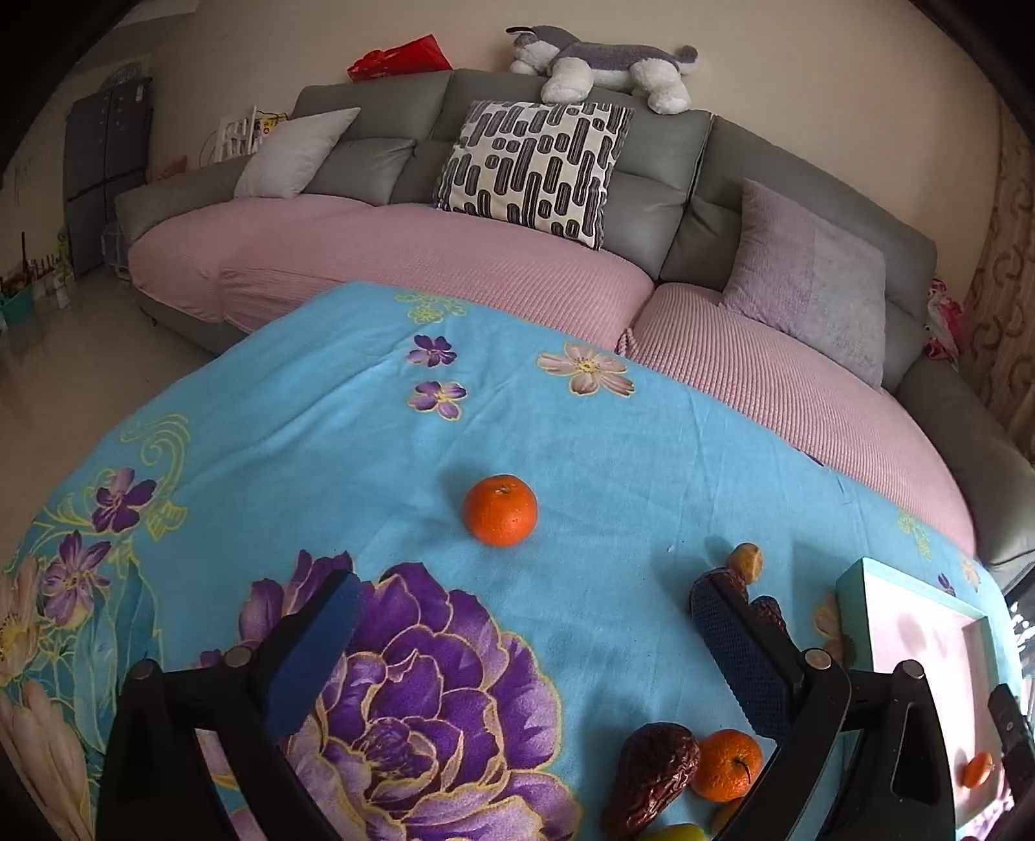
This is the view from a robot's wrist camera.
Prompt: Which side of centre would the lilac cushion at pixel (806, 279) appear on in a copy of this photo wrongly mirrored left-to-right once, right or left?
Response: Left.

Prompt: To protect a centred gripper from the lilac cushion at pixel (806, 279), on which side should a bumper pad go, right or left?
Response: Right.

